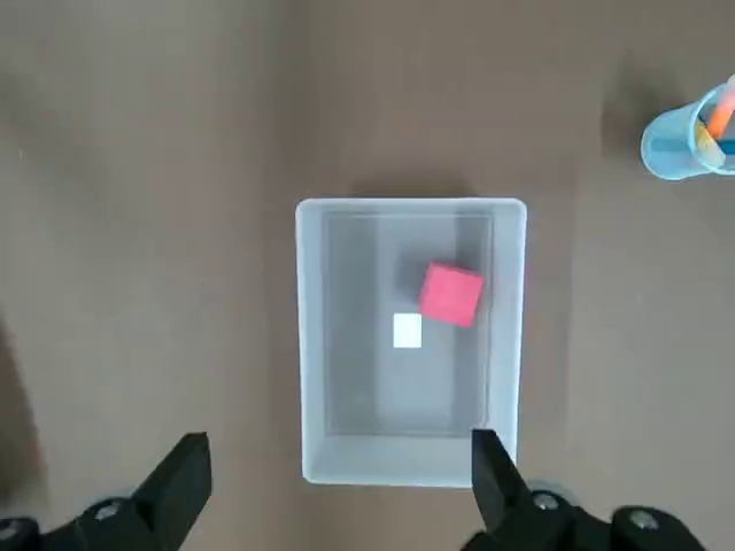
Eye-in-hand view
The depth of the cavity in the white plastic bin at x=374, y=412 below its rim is 3.5 inches.
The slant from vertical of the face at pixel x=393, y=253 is 90°.
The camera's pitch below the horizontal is 82°.
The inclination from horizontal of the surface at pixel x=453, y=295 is 2°.
